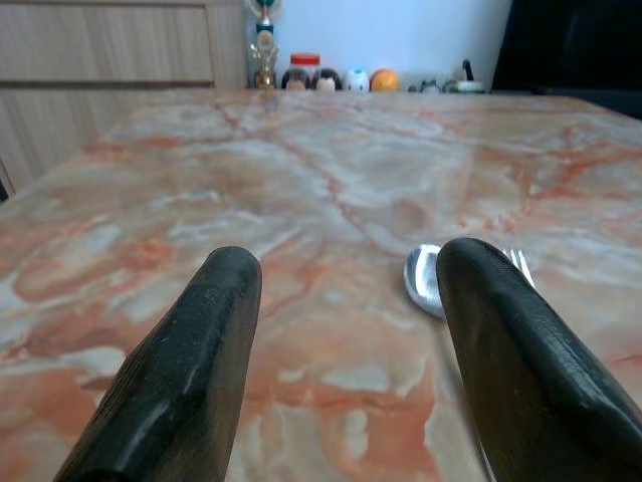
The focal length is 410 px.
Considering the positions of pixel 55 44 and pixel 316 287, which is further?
pixel 55 44

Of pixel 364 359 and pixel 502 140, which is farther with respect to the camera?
pixel 502 140

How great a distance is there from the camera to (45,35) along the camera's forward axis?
0.87m

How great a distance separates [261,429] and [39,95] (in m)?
1.06

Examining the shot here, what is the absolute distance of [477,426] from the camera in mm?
84

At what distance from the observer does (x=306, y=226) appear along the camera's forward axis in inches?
13.67

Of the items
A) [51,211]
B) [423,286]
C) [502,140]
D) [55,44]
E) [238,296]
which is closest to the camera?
[238,296]

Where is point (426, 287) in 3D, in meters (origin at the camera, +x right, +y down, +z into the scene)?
(0.066, 0.030, 0.256)

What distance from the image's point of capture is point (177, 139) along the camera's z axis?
55.2 centimetres

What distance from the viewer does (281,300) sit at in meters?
0.26

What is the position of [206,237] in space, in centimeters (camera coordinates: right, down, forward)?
(-9.2, -0.2, 32.8)

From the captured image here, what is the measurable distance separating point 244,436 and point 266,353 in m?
0.05

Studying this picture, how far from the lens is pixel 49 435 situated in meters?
0.18

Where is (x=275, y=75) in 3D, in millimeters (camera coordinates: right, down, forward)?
(-160, -583, 1446)

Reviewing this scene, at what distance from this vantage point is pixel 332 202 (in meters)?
0.39

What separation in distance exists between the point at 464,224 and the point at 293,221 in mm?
149

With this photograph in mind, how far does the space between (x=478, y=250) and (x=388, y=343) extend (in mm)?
147

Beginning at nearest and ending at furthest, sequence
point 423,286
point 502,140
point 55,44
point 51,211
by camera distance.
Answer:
point 423,286, point 51,211, point 502,140, point 55,44

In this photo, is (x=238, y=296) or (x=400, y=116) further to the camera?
(x=400, y=116)

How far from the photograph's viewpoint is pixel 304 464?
0.17 meters

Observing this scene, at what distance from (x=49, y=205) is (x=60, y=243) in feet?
0.27

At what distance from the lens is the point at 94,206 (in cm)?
37.6

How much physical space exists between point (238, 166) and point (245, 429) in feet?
1.10
